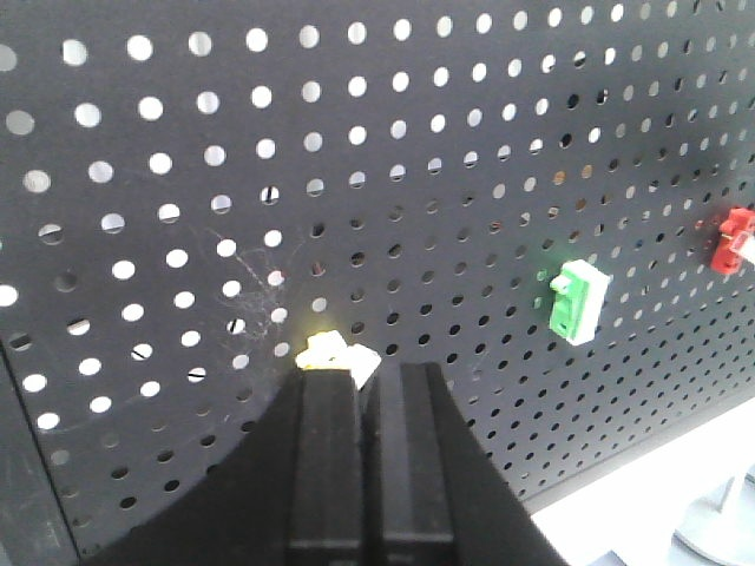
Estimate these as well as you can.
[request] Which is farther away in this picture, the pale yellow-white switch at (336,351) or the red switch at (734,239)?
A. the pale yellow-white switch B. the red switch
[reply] B
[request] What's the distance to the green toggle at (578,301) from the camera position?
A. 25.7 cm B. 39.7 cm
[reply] A
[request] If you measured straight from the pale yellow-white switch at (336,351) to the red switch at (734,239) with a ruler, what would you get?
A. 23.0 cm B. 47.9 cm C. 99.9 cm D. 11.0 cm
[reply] A
